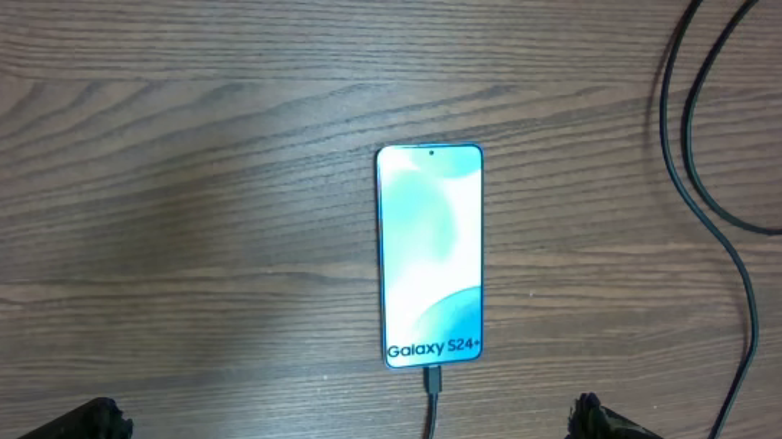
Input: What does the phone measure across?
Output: 7 centimetres
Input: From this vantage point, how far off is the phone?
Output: 32 centimetres
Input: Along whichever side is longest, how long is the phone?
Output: 16 centimetres
